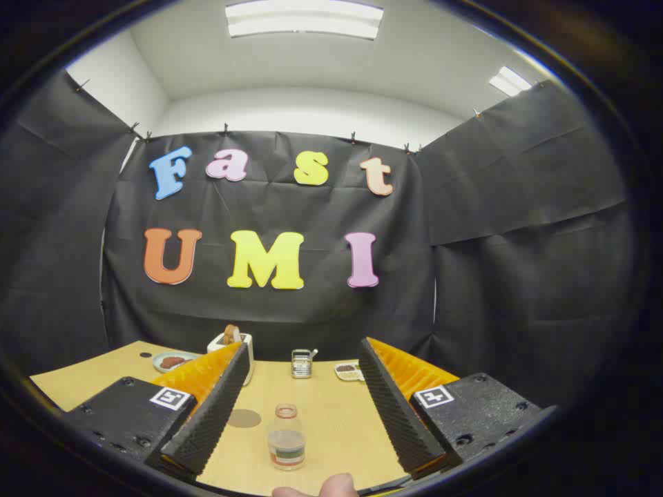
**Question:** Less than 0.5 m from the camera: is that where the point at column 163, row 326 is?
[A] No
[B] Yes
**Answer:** A

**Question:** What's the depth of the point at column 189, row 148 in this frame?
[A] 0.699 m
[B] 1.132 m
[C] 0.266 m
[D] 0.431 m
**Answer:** B

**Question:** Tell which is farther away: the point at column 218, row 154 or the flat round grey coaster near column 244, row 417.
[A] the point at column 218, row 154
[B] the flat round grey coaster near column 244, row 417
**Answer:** A

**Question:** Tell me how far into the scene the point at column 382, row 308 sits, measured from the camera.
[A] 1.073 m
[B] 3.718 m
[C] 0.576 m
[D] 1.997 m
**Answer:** A

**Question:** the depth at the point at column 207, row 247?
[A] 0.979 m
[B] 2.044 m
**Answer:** A

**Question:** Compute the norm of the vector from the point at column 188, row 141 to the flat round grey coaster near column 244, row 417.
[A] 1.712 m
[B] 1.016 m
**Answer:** A

